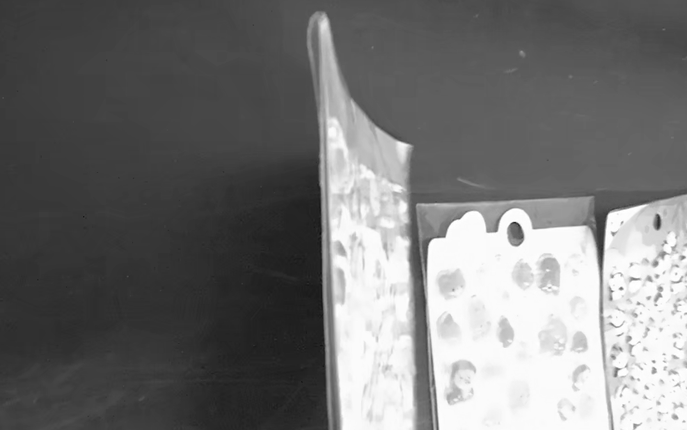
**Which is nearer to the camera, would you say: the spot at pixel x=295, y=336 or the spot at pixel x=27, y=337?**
The spot at pixel x=27, y=337 sits closer.

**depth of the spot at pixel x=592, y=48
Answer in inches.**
I'd say 8.5 in.

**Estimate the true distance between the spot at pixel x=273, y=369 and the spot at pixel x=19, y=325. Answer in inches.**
They're about 2.7 in apart.

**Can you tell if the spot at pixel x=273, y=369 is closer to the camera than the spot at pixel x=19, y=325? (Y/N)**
N.

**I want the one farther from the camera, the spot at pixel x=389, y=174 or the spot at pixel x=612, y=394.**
The spot at pixel x=612, y=394 is the more distant one.

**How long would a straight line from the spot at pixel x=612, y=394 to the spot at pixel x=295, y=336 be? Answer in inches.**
Around 6.3 in.

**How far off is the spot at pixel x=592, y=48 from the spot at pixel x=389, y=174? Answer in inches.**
Around 5.1 in, point to point.

